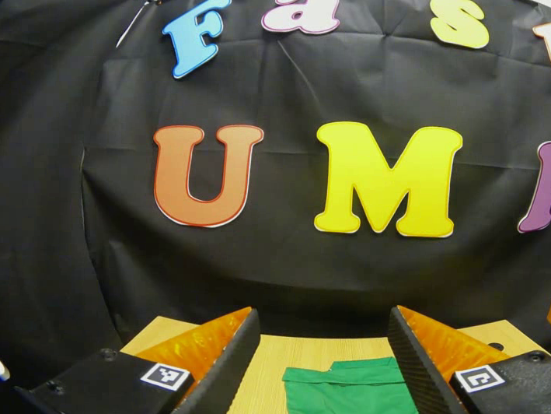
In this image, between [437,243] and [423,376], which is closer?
[423,376]

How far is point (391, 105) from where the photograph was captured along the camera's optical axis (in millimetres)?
478

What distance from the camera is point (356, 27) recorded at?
45.9 cm

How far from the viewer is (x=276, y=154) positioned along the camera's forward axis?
1.886 feet

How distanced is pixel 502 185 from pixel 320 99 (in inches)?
20.96

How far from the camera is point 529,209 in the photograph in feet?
1.301

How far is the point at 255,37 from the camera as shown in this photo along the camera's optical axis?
0.539 meters

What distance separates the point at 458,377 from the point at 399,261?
554 mm

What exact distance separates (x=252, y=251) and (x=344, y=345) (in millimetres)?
375

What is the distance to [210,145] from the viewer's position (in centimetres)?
60.4

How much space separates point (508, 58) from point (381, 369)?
1037 mm

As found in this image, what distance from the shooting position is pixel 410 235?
1.697ft

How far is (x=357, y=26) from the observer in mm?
457

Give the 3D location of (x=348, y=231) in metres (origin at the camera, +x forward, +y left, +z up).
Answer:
(0.557, -0.168, -0.066)

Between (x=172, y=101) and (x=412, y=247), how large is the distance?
77.7cm

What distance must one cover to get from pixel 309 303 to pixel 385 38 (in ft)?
2.663

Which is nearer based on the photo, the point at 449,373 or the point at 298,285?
the point at 449,373

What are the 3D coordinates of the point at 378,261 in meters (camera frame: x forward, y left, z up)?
(0.552, -0.246, -0.154)

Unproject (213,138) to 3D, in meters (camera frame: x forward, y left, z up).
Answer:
(0.601, 0.164, 0.192)

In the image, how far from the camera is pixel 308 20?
483mm

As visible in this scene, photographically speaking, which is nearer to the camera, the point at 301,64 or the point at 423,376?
the point at 423,376
